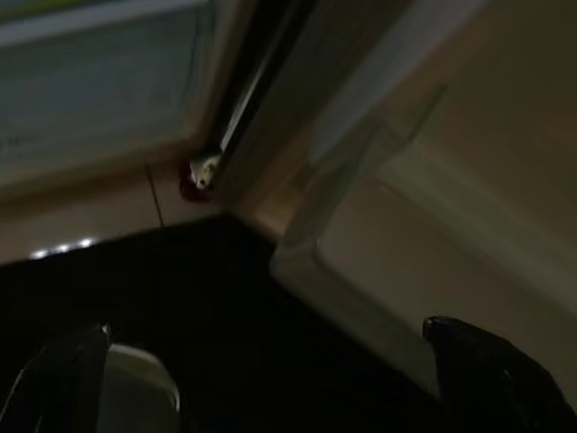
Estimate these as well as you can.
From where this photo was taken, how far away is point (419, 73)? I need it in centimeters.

~19.6 cm

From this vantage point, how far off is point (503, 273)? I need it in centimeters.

~30.6 cm

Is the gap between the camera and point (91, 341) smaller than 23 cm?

Yes

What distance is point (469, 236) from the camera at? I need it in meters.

~0.300 m

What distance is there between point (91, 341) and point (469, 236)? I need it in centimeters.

~23.7 cm

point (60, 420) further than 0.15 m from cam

No

